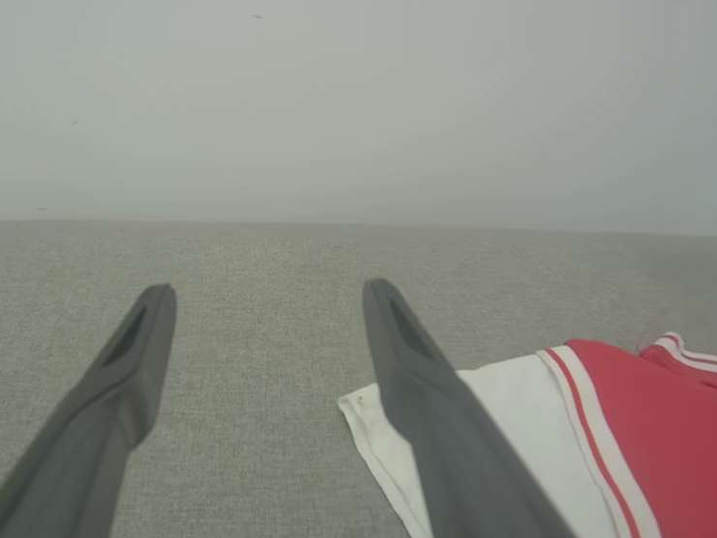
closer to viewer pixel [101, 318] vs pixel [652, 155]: Pixel [101, 318]
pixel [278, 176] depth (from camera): 568 mm
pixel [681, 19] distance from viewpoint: 558 mm
